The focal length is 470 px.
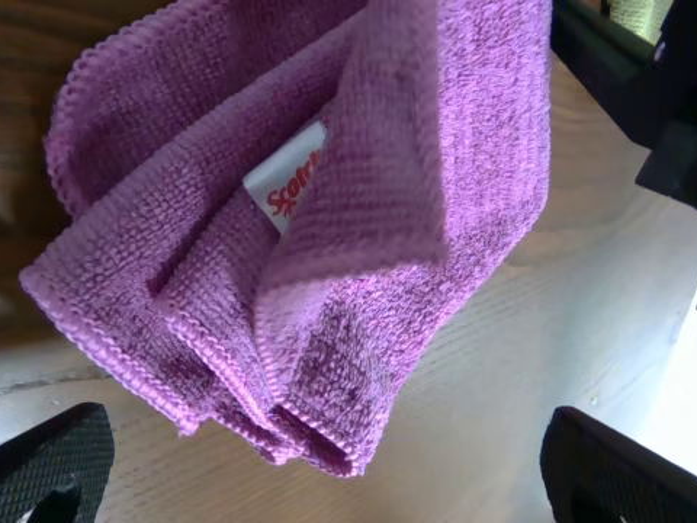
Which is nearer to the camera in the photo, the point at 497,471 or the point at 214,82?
the point at 214,82

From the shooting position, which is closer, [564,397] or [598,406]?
[564,397]

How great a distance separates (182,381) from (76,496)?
0.03 meters

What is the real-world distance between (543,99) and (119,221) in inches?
5.33

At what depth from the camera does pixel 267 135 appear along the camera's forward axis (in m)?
0.10

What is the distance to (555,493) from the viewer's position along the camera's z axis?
0.302ft

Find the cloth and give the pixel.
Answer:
(292, 218)

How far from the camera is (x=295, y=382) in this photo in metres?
0.11

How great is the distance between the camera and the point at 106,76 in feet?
0.30

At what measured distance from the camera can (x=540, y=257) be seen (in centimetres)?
28.7

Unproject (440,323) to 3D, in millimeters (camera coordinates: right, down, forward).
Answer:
(30, 20, 157)

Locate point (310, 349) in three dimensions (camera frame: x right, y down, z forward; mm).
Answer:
(-10, 22, 115)

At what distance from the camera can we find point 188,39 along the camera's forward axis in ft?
0.33

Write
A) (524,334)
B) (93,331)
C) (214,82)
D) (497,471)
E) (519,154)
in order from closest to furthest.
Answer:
(93,331) < (214,82) < (519,154) < (524,334) < (497,471)

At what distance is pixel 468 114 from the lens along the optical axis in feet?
0.45

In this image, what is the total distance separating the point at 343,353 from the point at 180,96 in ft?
0.24

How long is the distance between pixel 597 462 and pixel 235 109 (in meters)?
0.10

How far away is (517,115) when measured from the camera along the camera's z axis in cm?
15.1
